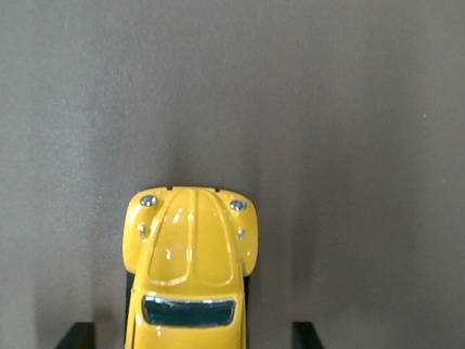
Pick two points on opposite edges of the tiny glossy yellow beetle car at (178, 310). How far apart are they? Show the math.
True size ≈ 3.9 cm
Edges: (127, 309), (245, 312)
Size in pixels = √((245 − 127)² + (312 − 309)²) = 118 px
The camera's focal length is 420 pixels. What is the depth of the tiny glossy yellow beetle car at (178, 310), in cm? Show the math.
Depth = focal length × true size ÷ size in pixels = 420 × 3.9 ÷ 118 = 13.9 cm
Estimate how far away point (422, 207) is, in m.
0.172
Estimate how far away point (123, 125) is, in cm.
16.1
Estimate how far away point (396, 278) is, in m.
0.172
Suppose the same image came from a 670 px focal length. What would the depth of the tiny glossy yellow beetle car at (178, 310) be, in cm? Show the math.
Depth = focal length × true size ÷ size in pixels = 670 × 3.9 ÷ 118 = 22.1 cm
